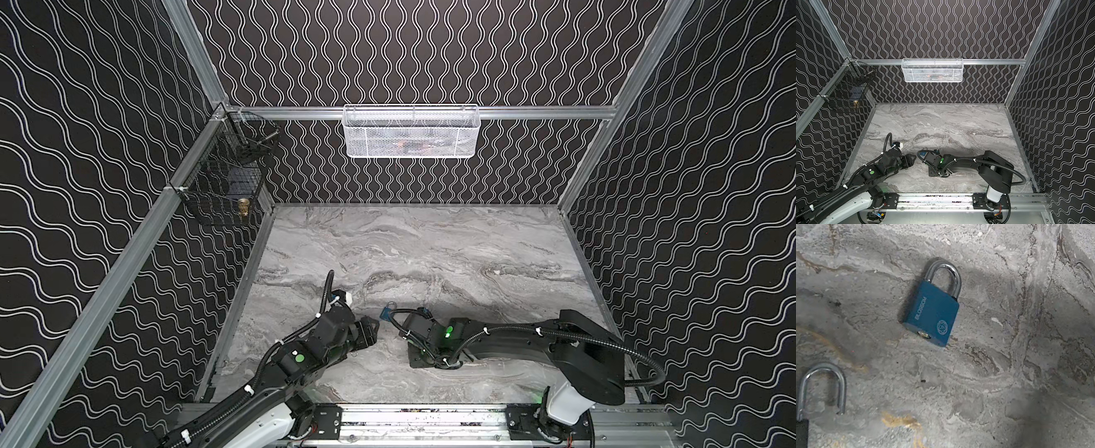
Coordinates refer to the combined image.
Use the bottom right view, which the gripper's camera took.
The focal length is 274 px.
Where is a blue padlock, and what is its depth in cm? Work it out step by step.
Location: (933, 311)
Edge pixels: (917, 293), (958, 309)
Size in the image = sqrt((958 - 917)^2 + (309 - 293)^2) = 44 px
Real size ≈ 3.4 cm
Depth = focal length * real size / size in the image = 274 * 3.4 / 44 = 21.2 cm
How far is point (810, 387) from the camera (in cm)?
16.5
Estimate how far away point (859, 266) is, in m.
0.19
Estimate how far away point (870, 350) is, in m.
0.19
